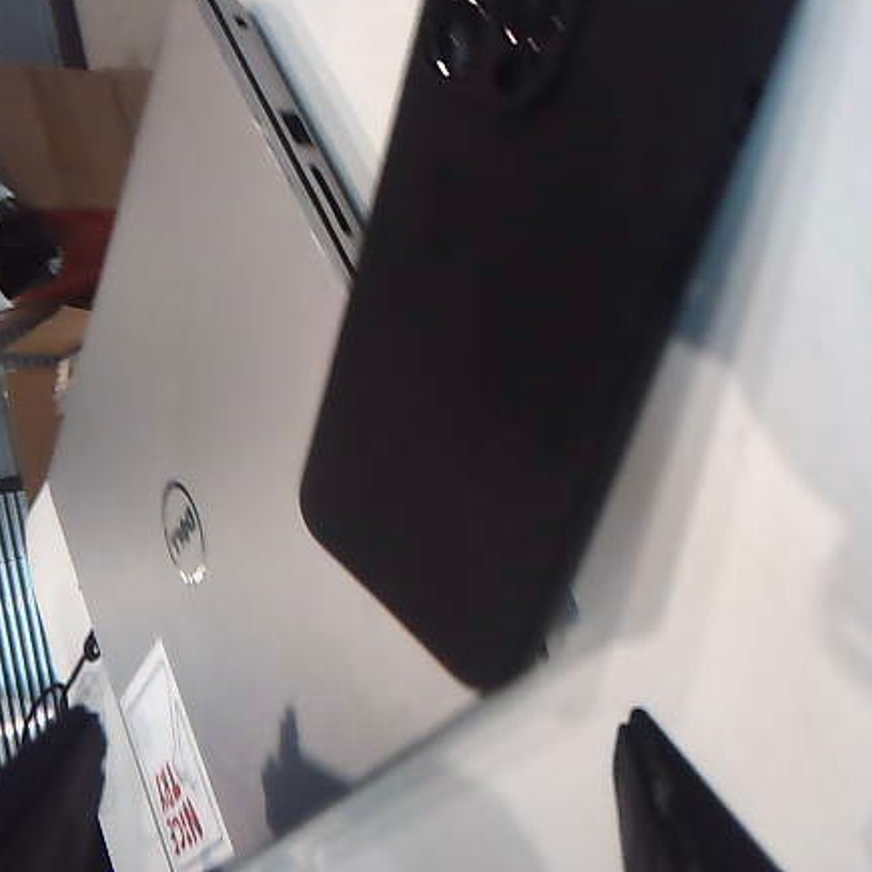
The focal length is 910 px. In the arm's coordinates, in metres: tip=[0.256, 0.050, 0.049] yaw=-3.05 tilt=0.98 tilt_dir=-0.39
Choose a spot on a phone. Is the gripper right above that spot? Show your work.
Phone: pixel (594, 49)
Where the gripper would land: (864, 564)
Gap right in the picture ≈ -0.050 m
Gap up in the picture ≈ 0.088 m
Picture right, in the arm's axes = (cos(yaw), sin(yaw)) = (cos(-3.05), sin(-3.05)) = (-0.996, -0.091)
Picture up, in the arm's axes = (-sin(yaw), cos(yaw)) = (0.091, -0.996)
Move = gap right * picture right + gap up * picture up = -0.050 * (-0.996, -0.091) + 0.088 * (0.091, -0.996) = (0.058, -0.083) m
Goal = tip + move = (0.256, 0.050) + (0.058, -0.083) = (0.314, -0.033) m
Length of the move = sqrt(0.058^2 + (-0.083)^2) = 0.101 m
Lined up (within 0.02 m)? 0.101 >= 0.02, so no
